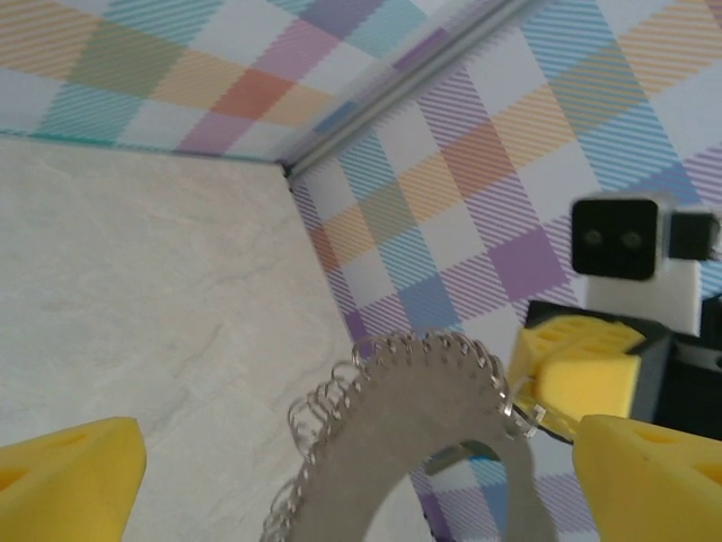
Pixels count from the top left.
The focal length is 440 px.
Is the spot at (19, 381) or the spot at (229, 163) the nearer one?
spot at (19, 381)
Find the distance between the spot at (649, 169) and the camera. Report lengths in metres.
0.553
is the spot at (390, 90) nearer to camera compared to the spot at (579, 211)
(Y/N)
N.
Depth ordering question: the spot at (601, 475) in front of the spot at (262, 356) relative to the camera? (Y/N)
Y.
